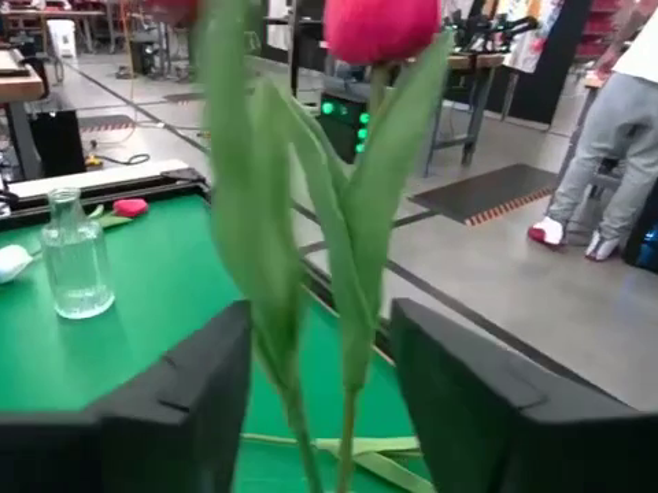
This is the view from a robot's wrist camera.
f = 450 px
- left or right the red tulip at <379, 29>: right
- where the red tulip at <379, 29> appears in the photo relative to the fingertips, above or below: above
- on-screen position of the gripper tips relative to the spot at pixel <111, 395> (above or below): above
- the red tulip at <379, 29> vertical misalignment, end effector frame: 6.8 centimetres up
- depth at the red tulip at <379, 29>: 12.1 centimetres
